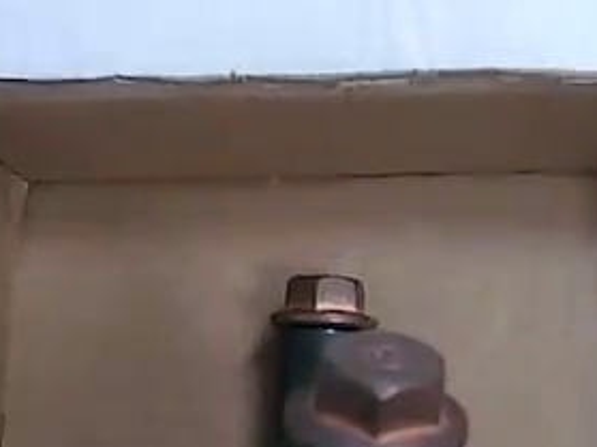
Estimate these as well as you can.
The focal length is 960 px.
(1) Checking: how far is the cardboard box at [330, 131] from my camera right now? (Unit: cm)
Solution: 19.9
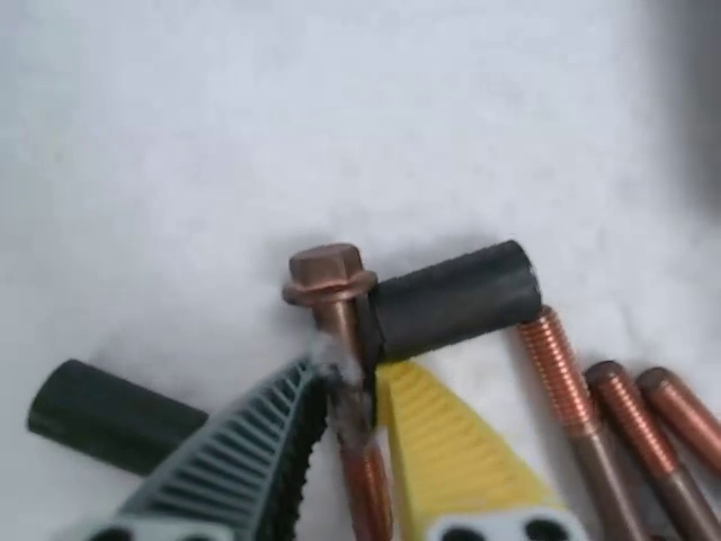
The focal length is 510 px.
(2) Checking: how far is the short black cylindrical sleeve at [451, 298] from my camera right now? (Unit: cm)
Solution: 10.9
